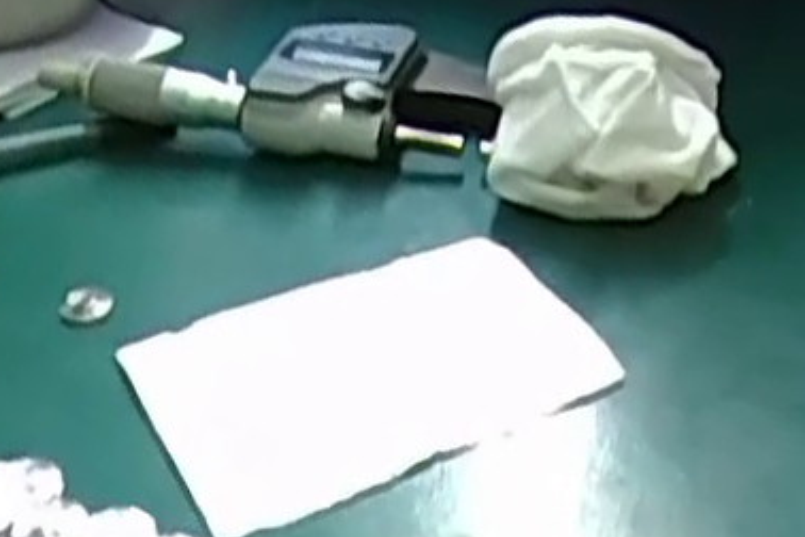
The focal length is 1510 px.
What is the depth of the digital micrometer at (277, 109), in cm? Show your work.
Opposite edges: (38, 83), (487, 83)
Real span: about 13.9 cm
Apparent span = 487 - 38 = 449 px
Distance = focal length * real span / apparent span = 1510 * 13.9 / 449 = 46.7 cm
